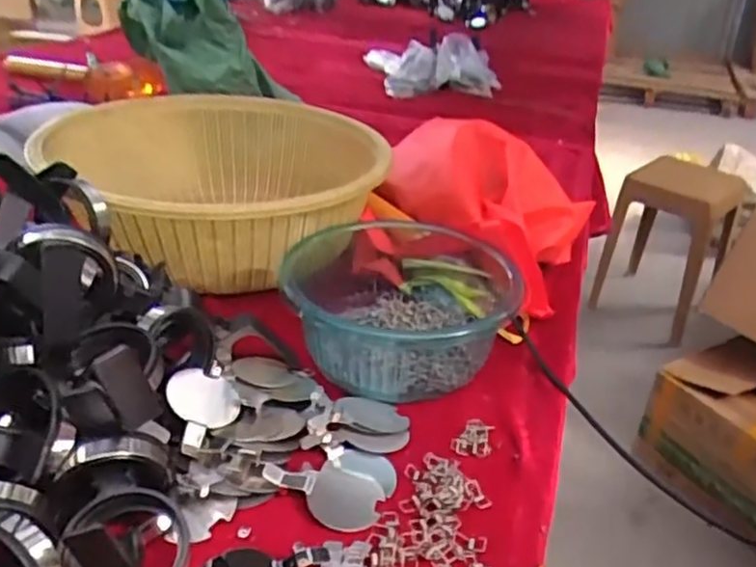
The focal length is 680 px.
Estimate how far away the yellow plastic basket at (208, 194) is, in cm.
76.7
